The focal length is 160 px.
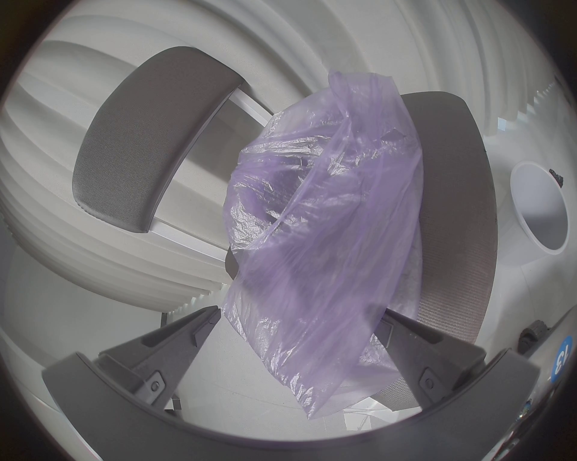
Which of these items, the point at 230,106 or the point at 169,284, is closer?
the point at 230,106

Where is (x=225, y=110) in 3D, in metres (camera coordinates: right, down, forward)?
(-0.158, -0.307, 0.318)

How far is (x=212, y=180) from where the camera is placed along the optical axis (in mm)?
435

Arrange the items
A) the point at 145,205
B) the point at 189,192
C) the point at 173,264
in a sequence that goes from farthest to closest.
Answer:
the point at 173,264
the point at 189,192
the point at 145,205

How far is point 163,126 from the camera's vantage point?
0.196 metres

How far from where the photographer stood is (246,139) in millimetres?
422

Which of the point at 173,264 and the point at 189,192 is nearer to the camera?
the point at 189,192

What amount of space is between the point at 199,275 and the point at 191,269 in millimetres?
74

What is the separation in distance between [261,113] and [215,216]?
0.387 metres

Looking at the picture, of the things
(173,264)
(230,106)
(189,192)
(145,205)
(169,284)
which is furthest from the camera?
(169,284)

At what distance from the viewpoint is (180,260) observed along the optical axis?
76.3 cm

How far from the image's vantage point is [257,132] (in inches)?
15.93

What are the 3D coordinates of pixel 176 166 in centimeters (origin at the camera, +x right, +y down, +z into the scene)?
(-20.5, -11.9, 23.6)

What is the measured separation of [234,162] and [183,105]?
9.01 inches

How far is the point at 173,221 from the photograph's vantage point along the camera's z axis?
0.466 m

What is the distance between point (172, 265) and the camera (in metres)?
0.784

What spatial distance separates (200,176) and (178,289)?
43.23 inches

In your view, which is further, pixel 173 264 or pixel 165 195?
pixel 173 264

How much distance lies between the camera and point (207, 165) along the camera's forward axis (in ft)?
1.290

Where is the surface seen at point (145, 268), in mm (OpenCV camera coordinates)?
(-899, 234, 758)

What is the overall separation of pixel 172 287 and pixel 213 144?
1201 millimetres

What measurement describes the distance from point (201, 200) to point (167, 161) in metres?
0.297

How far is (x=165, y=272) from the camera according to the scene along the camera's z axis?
33.01 inches
